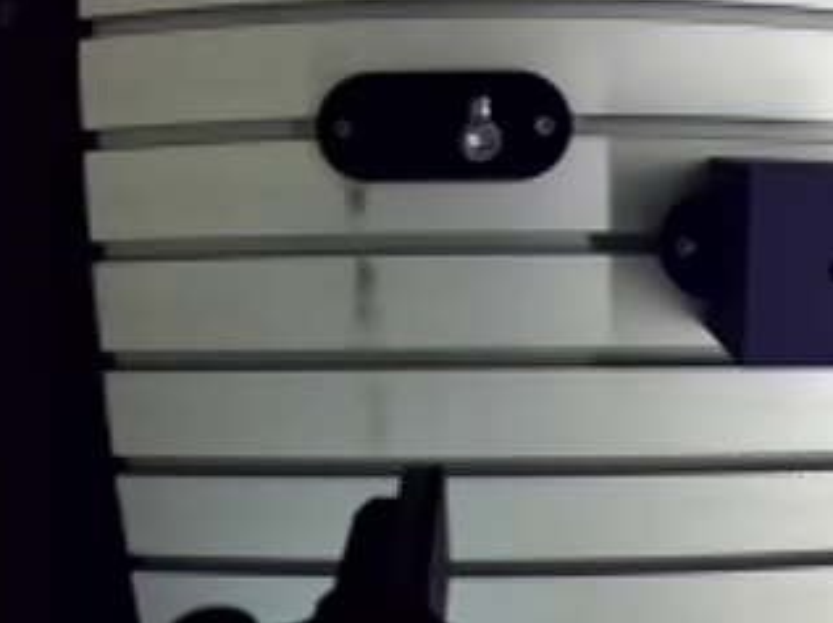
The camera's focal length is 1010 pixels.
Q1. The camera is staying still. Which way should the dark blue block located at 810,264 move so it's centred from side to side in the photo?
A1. left

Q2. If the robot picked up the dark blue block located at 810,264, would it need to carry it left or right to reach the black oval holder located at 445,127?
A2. left

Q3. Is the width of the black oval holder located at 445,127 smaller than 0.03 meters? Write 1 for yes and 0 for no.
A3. 0

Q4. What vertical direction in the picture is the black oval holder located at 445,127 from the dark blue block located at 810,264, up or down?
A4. up

